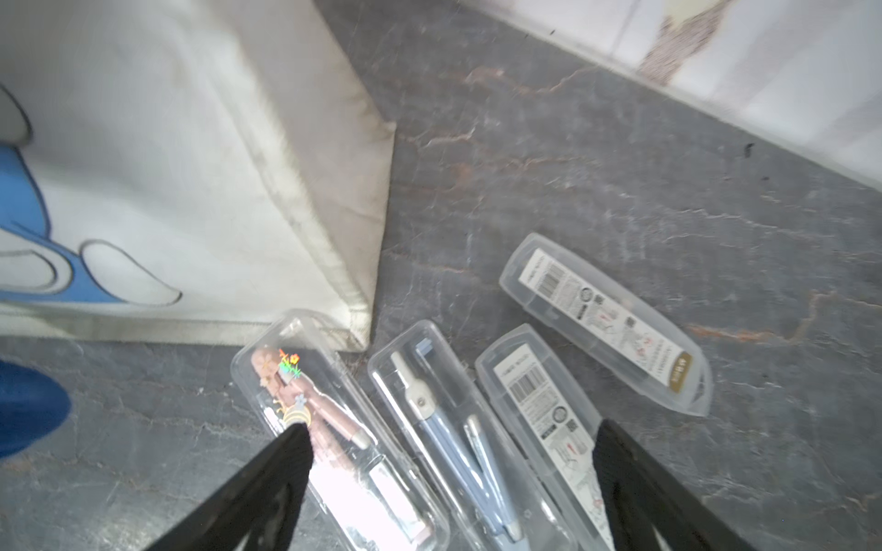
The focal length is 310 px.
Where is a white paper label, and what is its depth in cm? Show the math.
Pixel: (565, 439)
Edge pixels: (550, 458), (588, 433)
Span in pixels = √((588 − 550)² + (458 − 433)²) = 45 px
Actual span ≈ 2.5 cm
Distance from the camera = focal length × actual span / span in pixels = 310 × 2.5 / 45 = 17.2 cm
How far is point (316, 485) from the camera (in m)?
0.17
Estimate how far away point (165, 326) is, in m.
0.18
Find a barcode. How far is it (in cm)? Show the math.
Pixel: (531, 379)
Edge pixels: (513, 396), (541, 372)
Span in pixels = √((541 − 513)² + (396 − 372)²) = 37 px
Actual span ≈ 2.1 cm
Distance from the camera = focal length × actual span / span in pixels = 310 × 2.1 / 37 = 17.6 cm
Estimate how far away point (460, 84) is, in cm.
25.8
